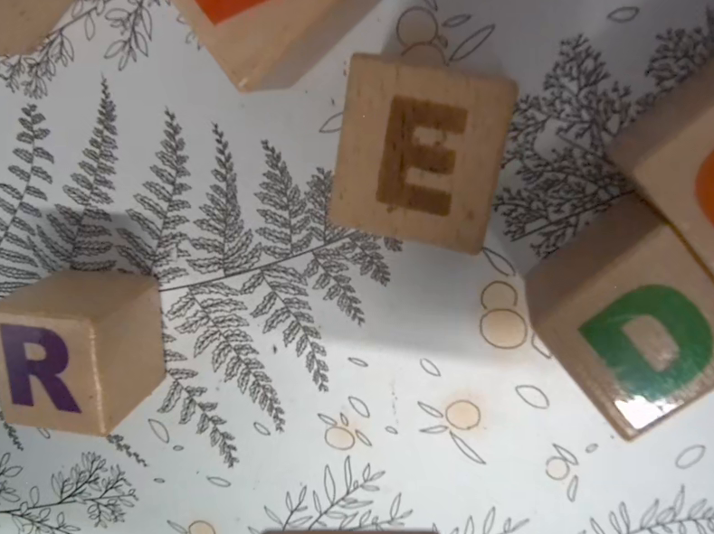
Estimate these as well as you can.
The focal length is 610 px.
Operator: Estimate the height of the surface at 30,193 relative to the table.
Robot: 0.0 cm
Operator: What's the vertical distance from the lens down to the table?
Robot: 14.1 cm
